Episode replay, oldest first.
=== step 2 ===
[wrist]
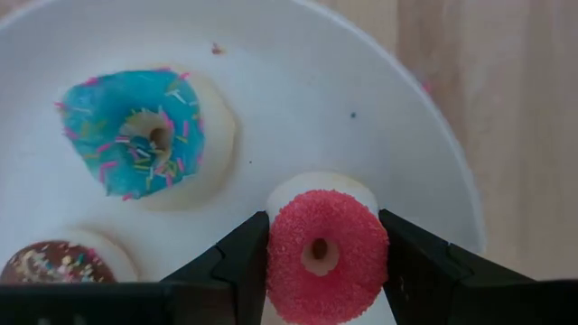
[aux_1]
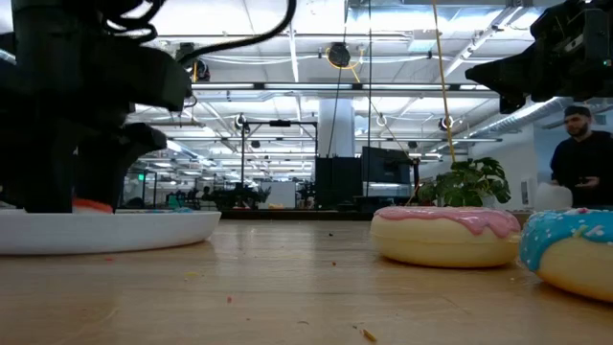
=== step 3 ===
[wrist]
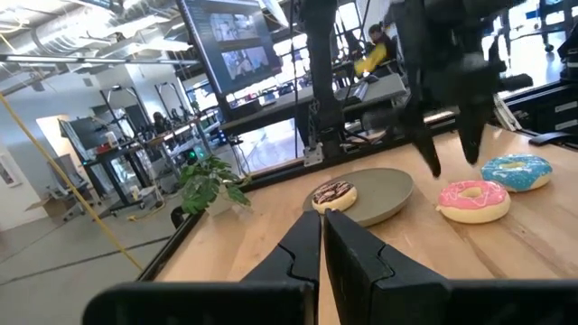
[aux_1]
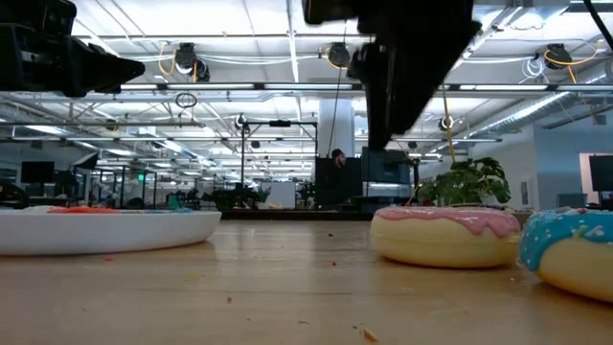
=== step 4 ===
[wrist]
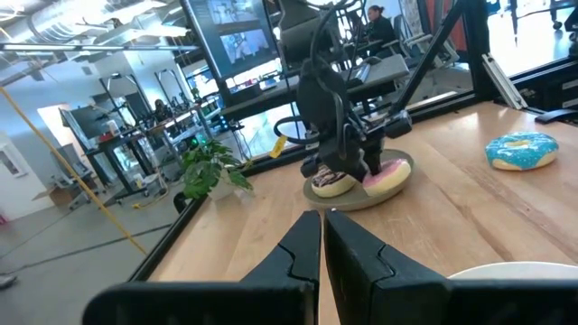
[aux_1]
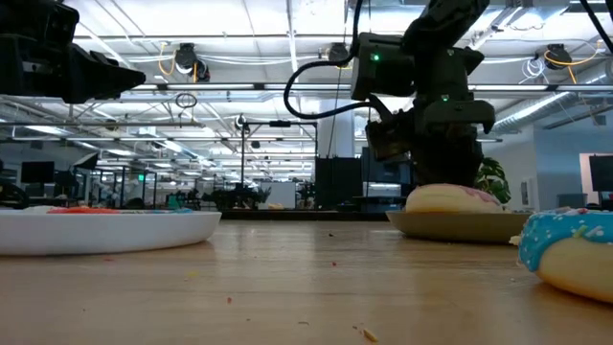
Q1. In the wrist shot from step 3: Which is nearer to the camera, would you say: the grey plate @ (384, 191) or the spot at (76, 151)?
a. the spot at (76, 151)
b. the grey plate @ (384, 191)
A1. b.

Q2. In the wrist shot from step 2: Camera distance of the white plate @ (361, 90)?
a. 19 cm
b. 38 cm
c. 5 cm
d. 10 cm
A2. d.

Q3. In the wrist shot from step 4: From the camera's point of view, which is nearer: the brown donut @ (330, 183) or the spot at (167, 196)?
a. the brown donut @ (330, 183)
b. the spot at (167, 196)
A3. a.

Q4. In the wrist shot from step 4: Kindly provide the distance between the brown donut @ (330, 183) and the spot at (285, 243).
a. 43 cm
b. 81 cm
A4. a.

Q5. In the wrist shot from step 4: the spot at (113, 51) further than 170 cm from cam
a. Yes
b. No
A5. a.

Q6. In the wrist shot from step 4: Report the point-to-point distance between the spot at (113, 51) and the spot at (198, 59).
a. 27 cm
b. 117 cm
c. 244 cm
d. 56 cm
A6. b.

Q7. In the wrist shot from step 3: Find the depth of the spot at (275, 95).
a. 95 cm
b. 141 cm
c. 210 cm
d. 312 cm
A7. b.

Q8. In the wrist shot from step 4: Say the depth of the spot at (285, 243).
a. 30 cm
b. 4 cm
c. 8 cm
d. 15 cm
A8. c.

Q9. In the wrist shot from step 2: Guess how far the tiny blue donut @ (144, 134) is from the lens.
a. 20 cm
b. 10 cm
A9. b.

